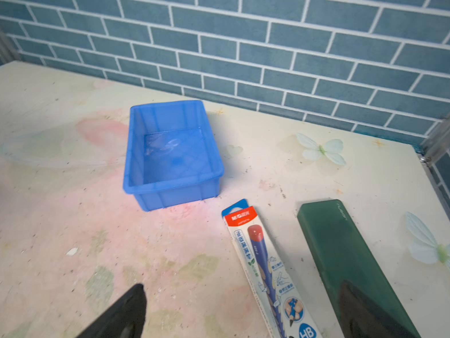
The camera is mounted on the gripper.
How much space is there between your fingertips and the dark green case near (341,254)? Report lengths in cm. Number only.
Answer:
22.1
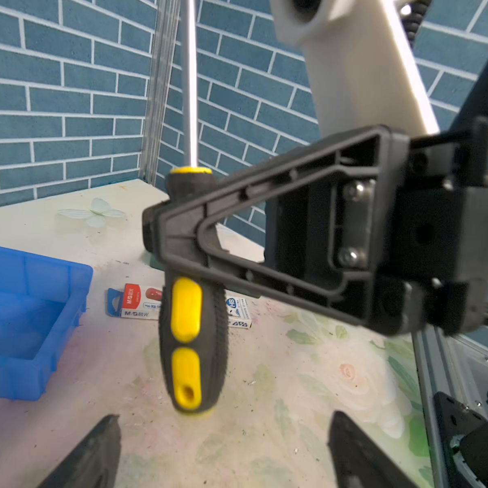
How much space is there between your fingertips and the screwdriver near (193,387)? Report lengths in cm. Number only.
Answer:
1.5
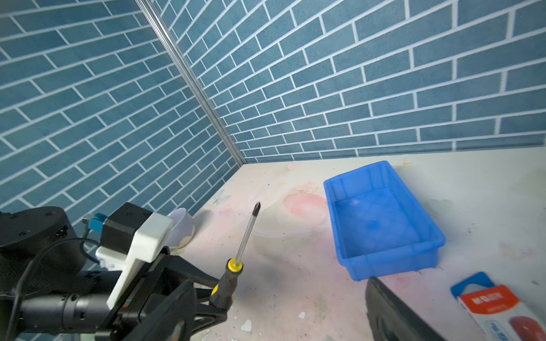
How much space is there between your fingertips and the screwdriver near (224,289)? Report lengths in cm. Number only.
Answer:
14.4
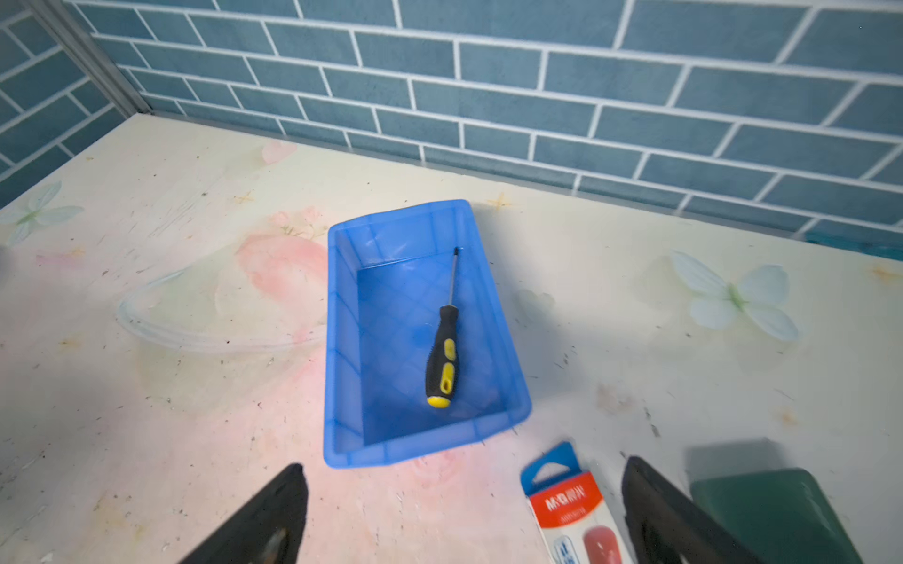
How much space is there between your fingertips and the screwdriver near (443,355)? Report lengths in cm. Number only.
Answer:
16.9
